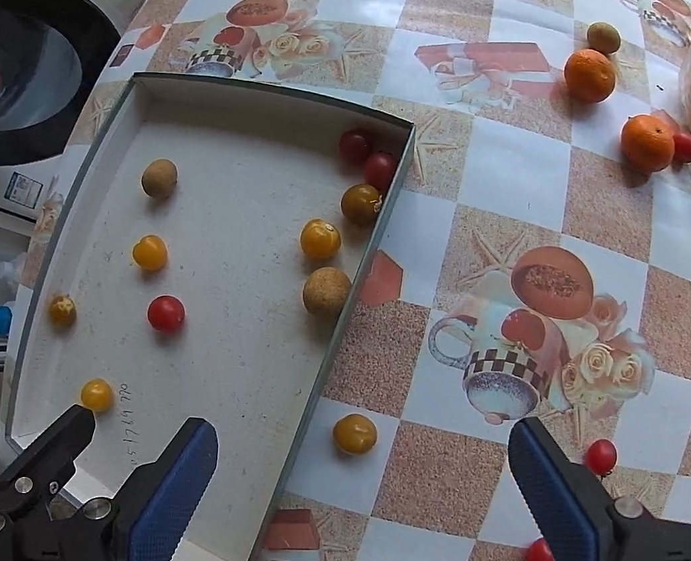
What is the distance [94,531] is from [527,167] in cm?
26.5

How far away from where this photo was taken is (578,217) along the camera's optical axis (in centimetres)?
22.0

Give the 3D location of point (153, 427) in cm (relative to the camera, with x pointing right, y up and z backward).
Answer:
(-12.4, -9.1, -22.9)

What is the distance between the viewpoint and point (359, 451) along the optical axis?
202 millimetres

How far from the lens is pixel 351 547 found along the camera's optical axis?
0.681 ft

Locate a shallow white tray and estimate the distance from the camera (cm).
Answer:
(105,137), 24.6 cm

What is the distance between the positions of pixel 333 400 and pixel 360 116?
162mm

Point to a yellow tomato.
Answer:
(353, 434)

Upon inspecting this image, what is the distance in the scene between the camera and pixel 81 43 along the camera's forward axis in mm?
454

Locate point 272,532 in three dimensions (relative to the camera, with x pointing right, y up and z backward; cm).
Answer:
(-4.7, -15.3, -21.5)

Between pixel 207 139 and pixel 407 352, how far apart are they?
0.19 m

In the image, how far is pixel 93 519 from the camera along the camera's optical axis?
0.06 metres

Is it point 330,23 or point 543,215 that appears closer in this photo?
point 543,215

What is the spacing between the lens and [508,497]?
20.0 cm

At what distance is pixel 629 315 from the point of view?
0.21 m

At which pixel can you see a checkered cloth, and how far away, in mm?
(505, 337), 216 mm

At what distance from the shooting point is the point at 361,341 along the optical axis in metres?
0.23

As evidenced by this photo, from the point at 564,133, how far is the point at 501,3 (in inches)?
4.98

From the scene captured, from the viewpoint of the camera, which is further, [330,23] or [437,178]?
[330,23]

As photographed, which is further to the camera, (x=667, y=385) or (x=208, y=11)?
(x=208, y=11)
